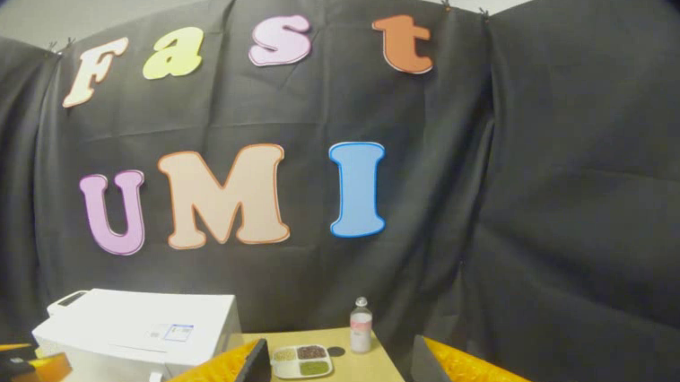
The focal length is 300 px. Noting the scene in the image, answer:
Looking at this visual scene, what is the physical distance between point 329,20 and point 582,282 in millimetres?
1183

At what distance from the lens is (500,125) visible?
2.869 ft

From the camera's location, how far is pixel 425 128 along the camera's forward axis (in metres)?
0.939

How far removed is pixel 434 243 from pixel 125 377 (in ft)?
3.308

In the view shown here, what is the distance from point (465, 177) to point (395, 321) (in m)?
0.642

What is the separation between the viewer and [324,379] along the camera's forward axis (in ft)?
1.987

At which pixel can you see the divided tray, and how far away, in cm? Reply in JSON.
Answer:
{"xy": [301, 362], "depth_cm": 67.4}

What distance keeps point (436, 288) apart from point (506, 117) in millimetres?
748

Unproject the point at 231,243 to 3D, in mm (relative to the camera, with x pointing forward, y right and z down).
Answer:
(828, -334, 177)

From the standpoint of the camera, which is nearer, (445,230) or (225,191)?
(225,191)

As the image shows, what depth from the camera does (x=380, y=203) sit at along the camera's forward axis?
2.992 ft

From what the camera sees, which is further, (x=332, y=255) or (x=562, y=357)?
(x=332, y=255)

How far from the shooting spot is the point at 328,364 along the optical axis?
66.8 cm

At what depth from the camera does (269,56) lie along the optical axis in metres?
0.826

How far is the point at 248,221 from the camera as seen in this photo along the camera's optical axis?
32.66 inches

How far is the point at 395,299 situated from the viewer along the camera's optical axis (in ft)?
3.081

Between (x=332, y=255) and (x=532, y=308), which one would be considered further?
(x=332, y=255)

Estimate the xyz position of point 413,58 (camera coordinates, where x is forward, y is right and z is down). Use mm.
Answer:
(910, 257, -545)
